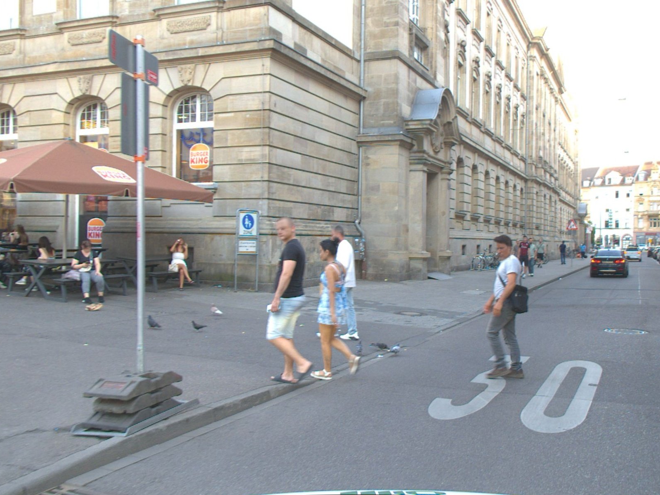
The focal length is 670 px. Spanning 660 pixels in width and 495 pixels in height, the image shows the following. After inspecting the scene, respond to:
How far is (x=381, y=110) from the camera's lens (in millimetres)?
23706

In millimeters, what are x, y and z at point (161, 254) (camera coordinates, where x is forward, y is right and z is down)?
(19444, -4847, 195)

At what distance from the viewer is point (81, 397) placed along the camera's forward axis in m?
6.13

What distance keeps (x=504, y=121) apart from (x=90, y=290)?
1435 inches

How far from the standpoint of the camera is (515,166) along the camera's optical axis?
162ft

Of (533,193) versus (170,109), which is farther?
(533,193)

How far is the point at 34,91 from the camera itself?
21859 millimetres

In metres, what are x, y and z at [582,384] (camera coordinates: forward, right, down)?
(7.48, 2.88, 1.49)

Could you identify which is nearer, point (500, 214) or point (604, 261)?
point (604, 261)

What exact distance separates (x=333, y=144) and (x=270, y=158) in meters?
4.21

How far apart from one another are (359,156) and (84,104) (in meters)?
9.29

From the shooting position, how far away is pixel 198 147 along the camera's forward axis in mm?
19982

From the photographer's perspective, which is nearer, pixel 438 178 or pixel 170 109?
pixel 170 109

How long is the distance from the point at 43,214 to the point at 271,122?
8.70m

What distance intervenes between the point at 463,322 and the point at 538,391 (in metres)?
6.96

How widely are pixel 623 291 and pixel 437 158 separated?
8.32m

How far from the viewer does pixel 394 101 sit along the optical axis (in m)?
23.5

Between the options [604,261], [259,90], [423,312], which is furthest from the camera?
[604,261]

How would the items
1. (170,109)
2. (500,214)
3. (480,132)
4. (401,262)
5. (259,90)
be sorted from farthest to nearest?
(500,214), (480,132), (401,262), (170,109), (259,90)

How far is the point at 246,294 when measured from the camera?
1673cm

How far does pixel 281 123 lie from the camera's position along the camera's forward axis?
61.4 ft

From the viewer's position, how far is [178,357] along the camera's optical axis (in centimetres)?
872

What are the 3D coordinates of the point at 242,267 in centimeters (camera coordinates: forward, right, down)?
(1822, -236, 52)
